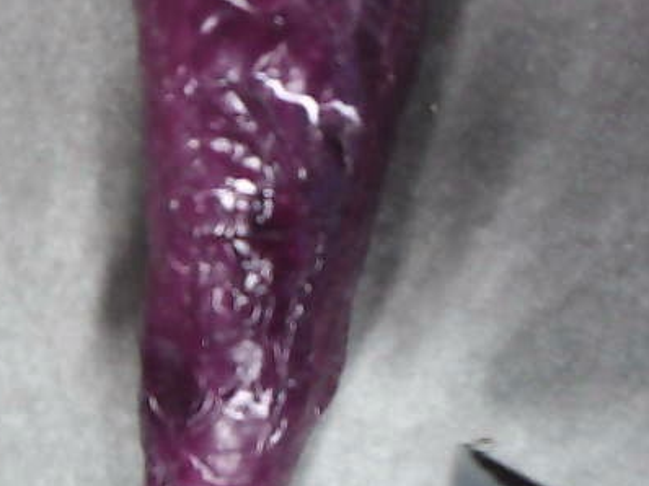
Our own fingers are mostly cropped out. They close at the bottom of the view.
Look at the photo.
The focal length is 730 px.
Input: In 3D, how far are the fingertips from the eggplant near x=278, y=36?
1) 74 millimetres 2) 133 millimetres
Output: 1
